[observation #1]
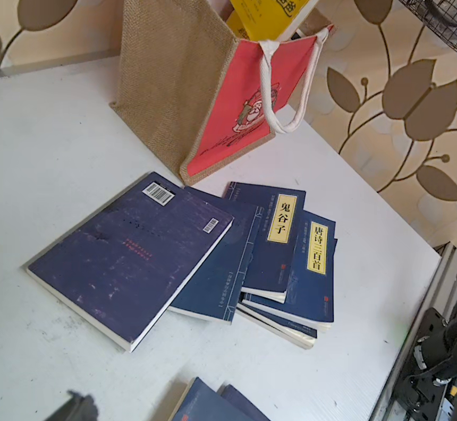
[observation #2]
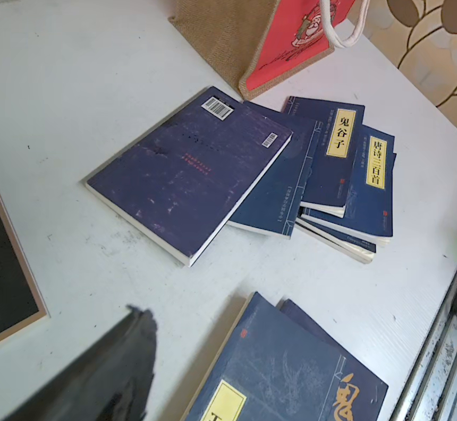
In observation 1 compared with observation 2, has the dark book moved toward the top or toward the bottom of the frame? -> Toward the bottom.
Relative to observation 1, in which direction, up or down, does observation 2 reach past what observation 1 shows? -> Down.
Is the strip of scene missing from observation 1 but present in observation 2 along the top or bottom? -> Bottom.
